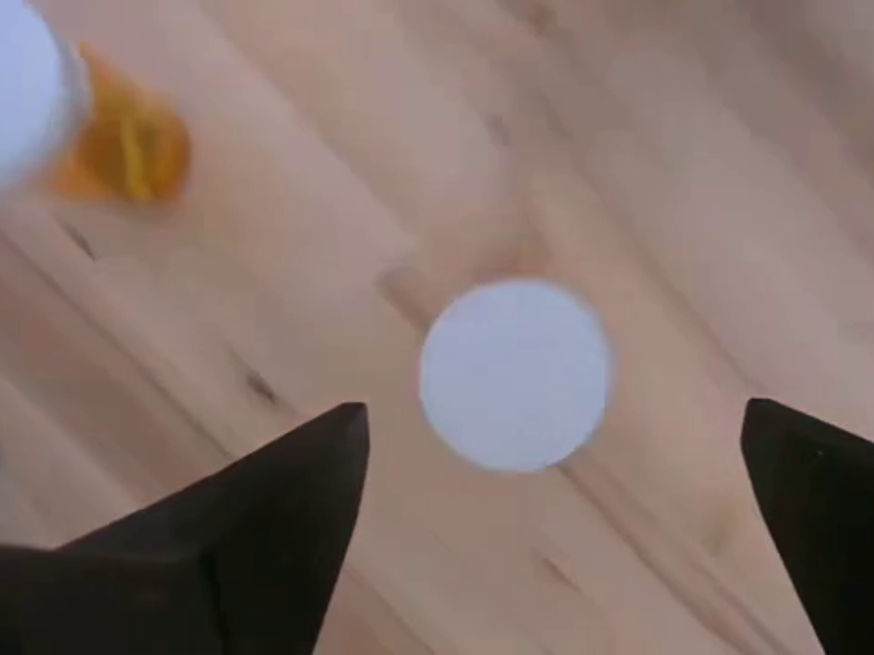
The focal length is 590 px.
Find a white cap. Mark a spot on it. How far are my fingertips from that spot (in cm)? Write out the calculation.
Where the fingertips would meet: pixel (549, 429), depth ≈ 10.9 cm
White cap: pixel (516, 372), depth ≈ 13.7 cm
Forward = object depth - fingertip depth = 13.7 - 10.9 = 2.8 cm
Right of the fingertips ≈ -0.5 cm
Down from the fingertips ≈ -0.9 cm
Straight-line distance = sqrt(forward^2 + right^2 + down^2) = sqrt(2.8^2 + (-0.5)^2 + (-0.9)^2) = 3.0 cm
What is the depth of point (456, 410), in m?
0.14
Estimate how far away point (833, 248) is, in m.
0.20
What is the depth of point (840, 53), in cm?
20.2
